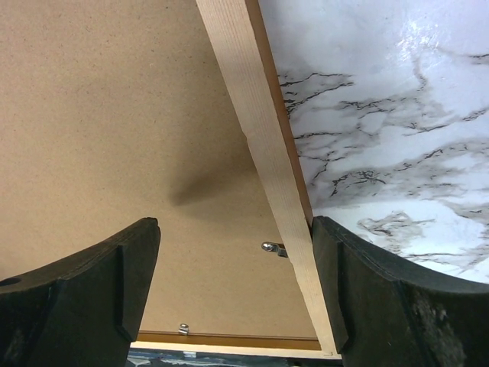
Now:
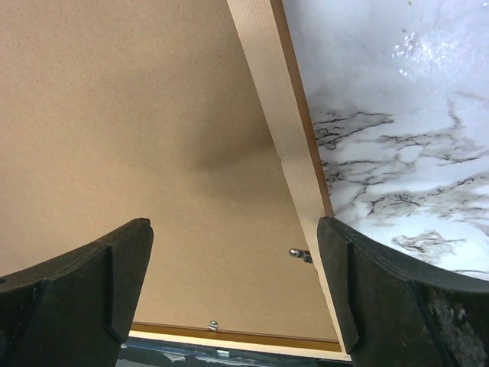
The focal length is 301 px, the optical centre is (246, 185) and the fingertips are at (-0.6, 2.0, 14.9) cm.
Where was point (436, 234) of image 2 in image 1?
[404, 215]
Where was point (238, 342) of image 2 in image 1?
[211, 346]
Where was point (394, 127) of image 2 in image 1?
[354, 90]
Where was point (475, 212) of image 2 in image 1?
[444, 188]
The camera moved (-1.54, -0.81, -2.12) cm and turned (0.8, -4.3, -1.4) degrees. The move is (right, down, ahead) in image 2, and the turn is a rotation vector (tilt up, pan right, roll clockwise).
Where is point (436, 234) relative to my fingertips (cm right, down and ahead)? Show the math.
In image 1: (404, 215)
Lens distortion: small
Without the rotation = (404, 215) rotated by (-0.8, 4.3, 1.4) degrees = (433, 225)
Parallax in y = 225 - 234 = -9 px, too small to triangulate
Depth by eye ≈ 16.8 cm
Right of the camera ≈ 10.8 cm
Down from the camera ≈ 2.8 cm
From the fingertips = (right, down, depth) - fingertips = (10.8, 2.8, 16.8) - (-0.6, 2.0, 14.9) = (11.4, 0.8, 1.9) cm
If I closed now, would that point be between the fingertips? no
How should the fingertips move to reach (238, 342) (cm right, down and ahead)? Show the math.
In image 1: (211, 346)
Lens distortion: small
Without the rotation = (211, 346) rotated by (-0.8, 4.3, 1.4) degrees = (230, 350)
Parallax in x = 230 - 238 = -8 px, too small to triangulate
Depth by eye ≈ 28.2 cm
Right of the camera ≈ -0.8 cm
Down from the camera ≈ 14.9 cm
From the fingertips = (right, down, depth) - fingertips = (-0.8, 14.9, 28.2) - (-0.6, 2.0, 14.9) = (-0.2, 12.9, 13.3) cm
If I closed now, would that point be between the fingertips? no
